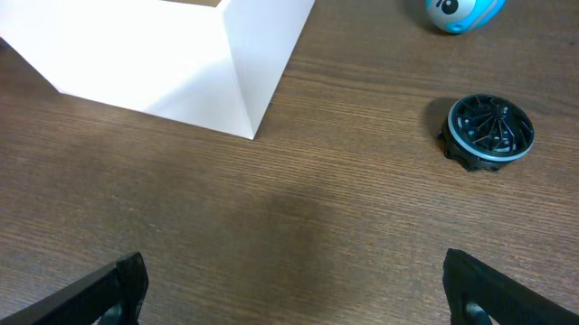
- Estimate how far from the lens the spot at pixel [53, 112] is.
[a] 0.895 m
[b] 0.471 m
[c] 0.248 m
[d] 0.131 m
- c
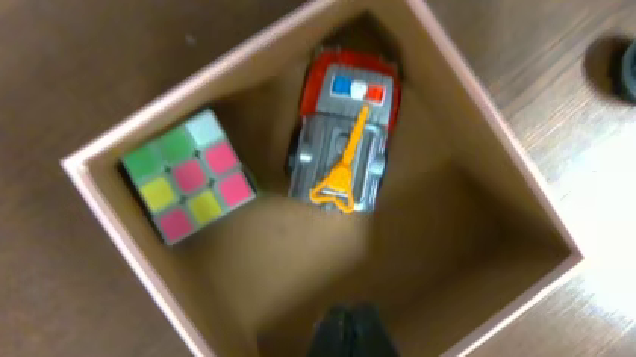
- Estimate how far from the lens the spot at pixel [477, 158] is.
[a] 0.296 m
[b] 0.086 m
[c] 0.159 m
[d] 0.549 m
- a
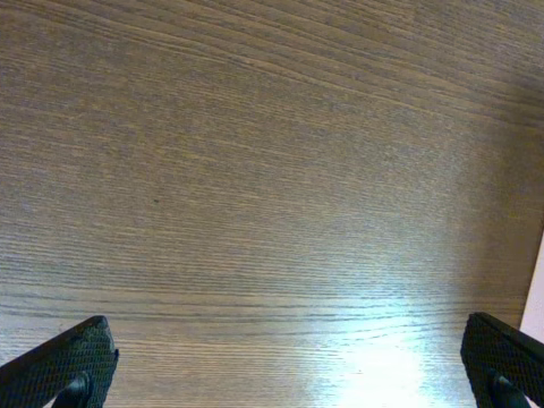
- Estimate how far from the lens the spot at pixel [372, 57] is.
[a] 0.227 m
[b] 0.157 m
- a
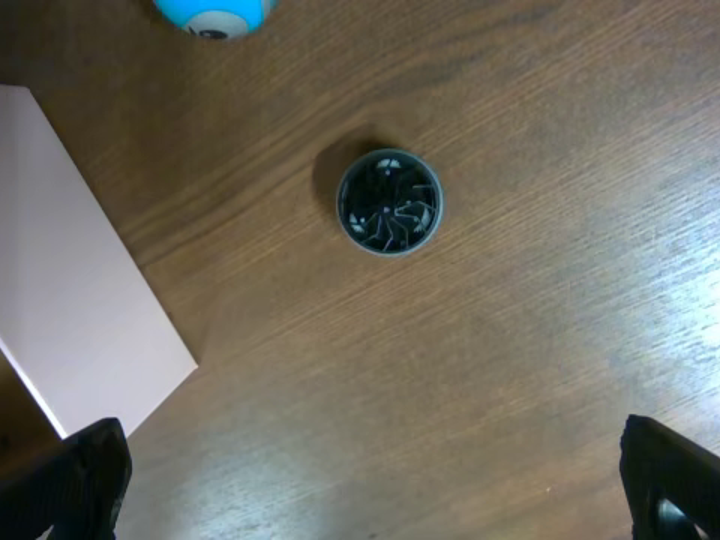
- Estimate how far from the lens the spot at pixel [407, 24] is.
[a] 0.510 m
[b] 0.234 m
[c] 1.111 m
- b
